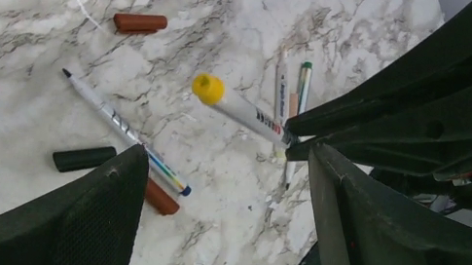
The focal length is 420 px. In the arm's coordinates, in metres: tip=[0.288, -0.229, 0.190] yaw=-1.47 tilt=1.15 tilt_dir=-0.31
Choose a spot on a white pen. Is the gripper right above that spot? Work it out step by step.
White pen: at (102, 105)
Where the gripper would land: (58, 151)
Offset right in the image ≈ 0.027 m
Offset up in the image ≈ 0.031 m
Image right, in the arm's axes = (cos(yaw), sin(yaw)) = (cos(-1.47), sin(-1.47)) = (0.101, -0.995)
Image up, in the arm's axes = (-sin(yaw), cos(yaw)) = (0.995, 0.101)
Move = offset right * image right + offset up * image up = 0.027 * (0.101, -0.995) + 0.031 * (0.995, 0.101) = (0.034, -0.024) m
Goal = tip + move = (0.288, -0.229) + (0.034, -0.024) = (0.322, -0.253) m
Distance to move = sqrt(0.034^2 + (-0.024)^2) = 0.042 m
Lined up (within 0.02 m)? 0.042 >= 0.02, so no
